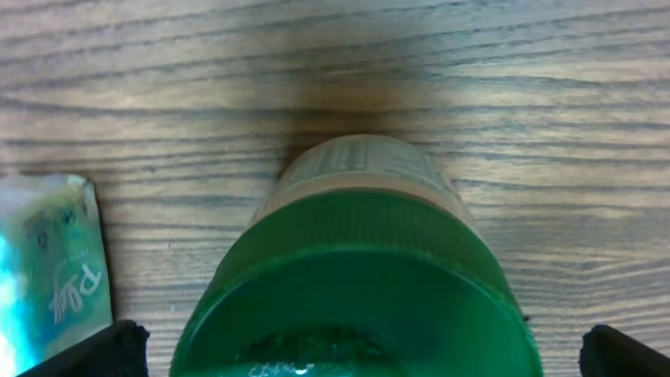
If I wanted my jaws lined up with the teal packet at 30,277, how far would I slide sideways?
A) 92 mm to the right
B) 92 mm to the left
B) 92 mm to the left
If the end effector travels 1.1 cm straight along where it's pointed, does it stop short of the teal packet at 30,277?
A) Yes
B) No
A) Yes
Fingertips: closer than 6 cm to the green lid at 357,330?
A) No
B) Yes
B) Yes
